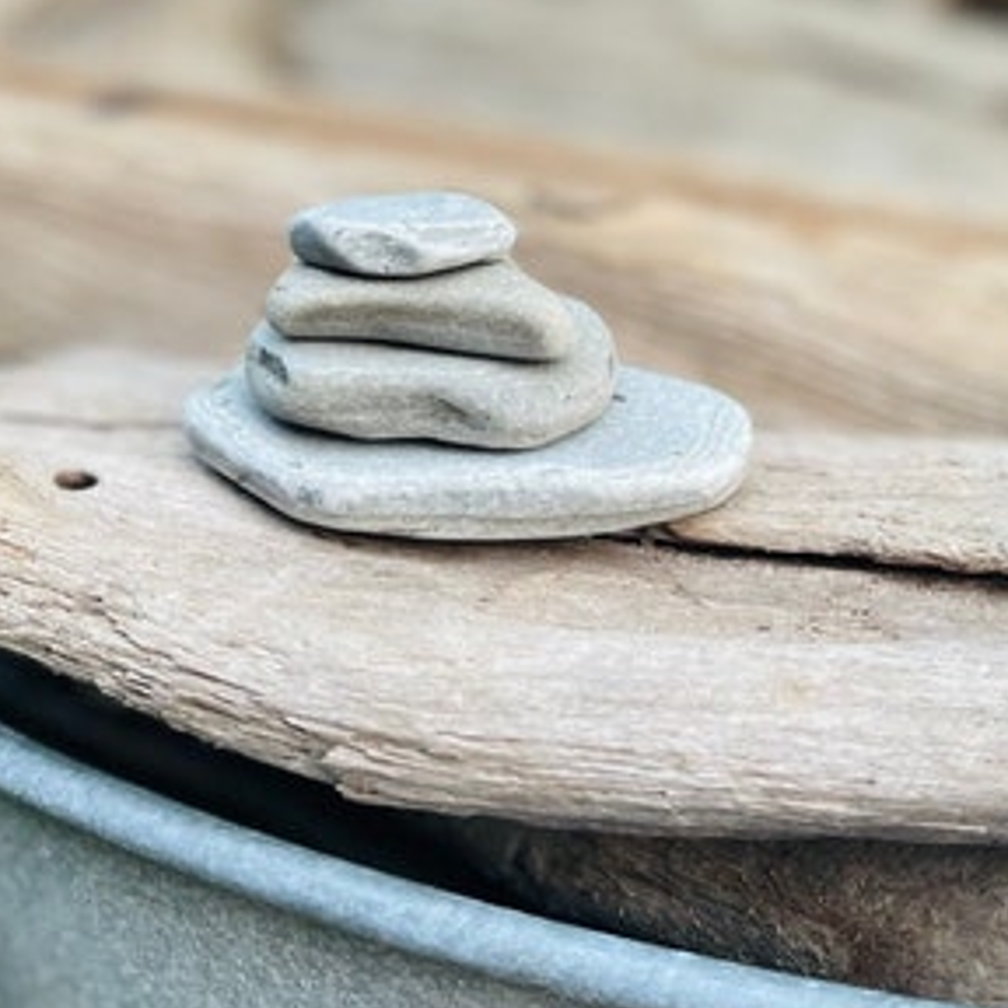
- Please tell me how long the middle stone at column 435, row 390 is.
- 4.8 centimetres.
- What's the physical length of the bottom flat stone at column 488, row 495?
- 7.0 centimetres.
- I'd like the real length of the flat top stone at column 400, row 232, please.
- 3.0 centimetres.
- Guess how far the flat top stone at column 400, row 232 is from the lens.
- 48.4 centimetres.
- depth from camera for the middle stone at column 435, row 390
- 48.8 centimetres.
